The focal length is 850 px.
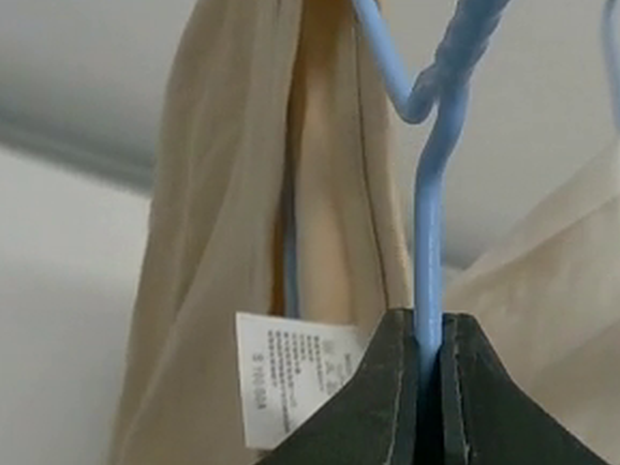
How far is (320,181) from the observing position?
191 mm

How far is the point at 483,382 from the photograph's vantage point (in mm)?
103

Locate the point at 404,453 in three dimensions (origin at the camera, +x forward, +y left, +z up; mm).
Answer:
(84, -10, -22)

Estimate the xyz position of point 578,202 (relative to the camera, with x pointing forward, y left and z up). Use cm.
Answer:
(32.3, -10.6, 1.2)

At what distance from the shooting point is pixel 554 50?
0.607m

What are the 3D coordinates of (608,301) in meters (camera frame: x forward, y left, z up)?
(0.281, -0.103, -0.024)

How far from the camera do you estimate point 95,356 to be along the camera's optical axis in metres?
0.684

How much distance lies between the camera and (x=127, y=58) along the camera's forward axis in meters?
0.742

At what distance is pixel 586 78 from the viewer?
61.4cm

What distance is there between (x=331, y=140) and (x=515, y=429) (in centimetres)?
11.7

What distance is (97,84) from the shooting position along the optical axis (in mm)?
773

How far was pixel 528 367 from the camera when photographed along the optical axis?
296 millimetres

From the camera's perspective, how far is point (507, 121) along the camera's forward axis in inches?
26.17
